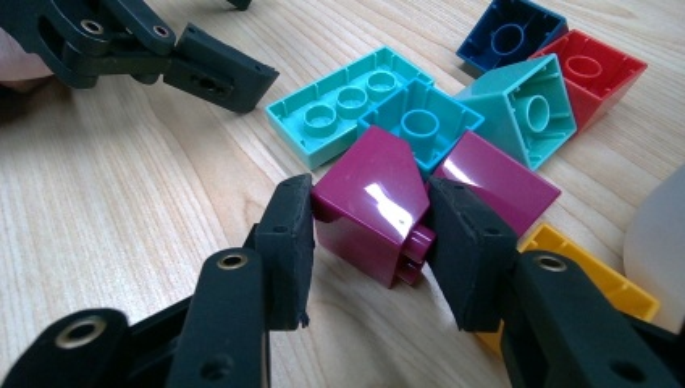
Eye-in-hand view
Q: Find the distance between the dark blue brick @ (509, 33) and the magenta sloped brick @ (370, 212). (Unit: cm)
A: They're about 12.0 centimetres apart.
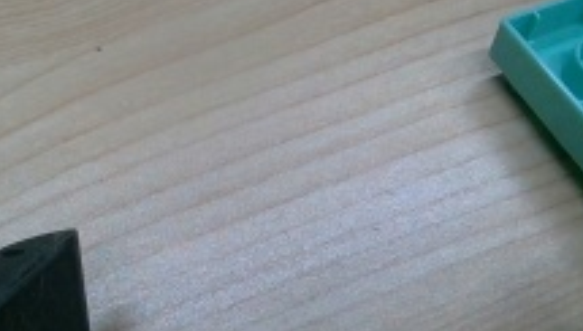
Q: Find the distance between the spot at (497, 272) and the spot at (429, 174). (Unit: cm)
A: They're about 2.3 centimetres apart.
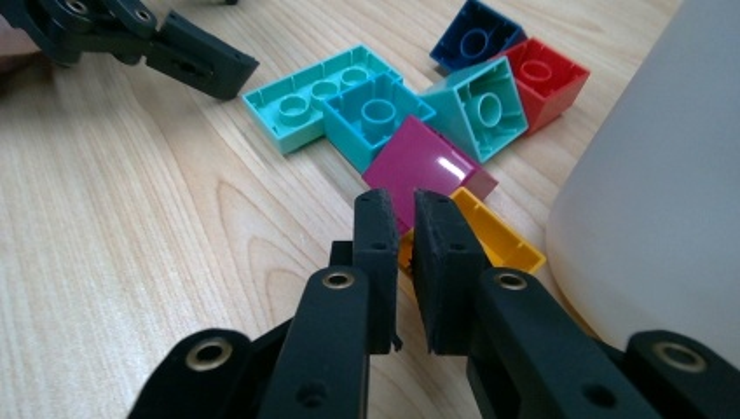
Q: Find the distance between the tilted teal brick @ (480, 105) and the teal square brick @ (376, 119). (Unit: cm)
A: They're about 4.3 centimetres apart.
